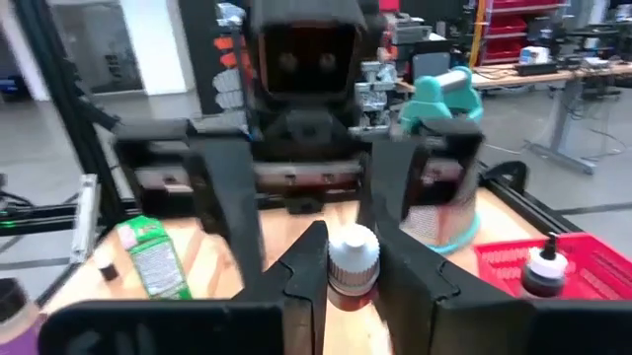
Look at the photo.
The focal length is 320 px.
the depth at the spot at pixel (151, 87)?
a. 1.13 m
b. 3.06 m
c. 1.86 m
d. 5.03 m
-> d. 5.03 m
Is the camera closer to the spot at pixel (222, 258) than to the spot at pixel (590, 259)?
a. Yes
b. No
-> b. No
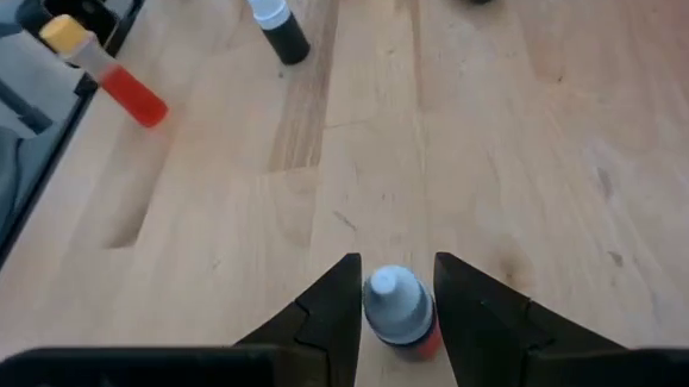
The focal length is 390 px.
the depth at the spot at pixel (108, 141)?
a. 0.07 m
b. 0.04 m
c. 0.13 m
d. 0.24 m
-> d. 0.24 m
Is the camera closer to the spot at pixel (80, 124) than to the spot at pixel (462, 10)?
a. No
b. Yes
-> a. No
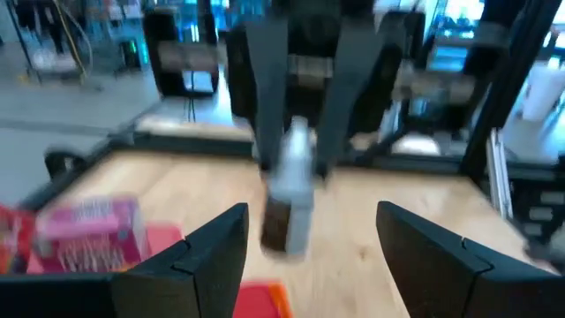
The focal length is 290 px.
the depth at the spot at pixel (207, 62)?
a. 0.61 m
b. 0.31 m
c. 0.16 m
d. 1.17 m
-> c. 0.16 m
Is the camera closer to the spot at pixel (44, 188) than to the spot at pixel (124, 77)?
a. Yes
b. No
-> a. Yes
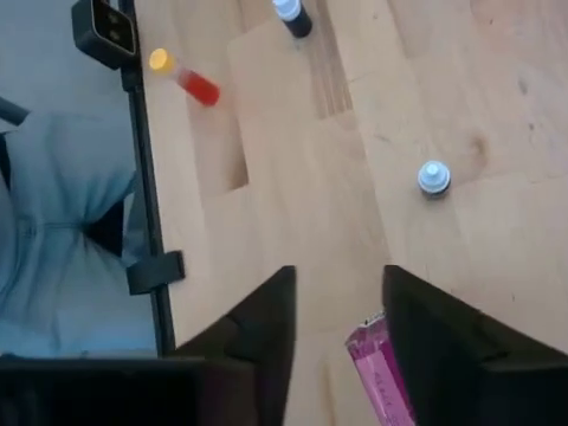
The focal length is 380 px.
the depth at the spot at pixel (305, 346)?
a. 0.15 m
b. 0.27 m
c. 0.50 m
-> b. 0.27 m
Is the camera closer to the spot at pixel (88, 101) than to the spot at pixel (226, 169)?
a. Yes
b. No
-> b. No
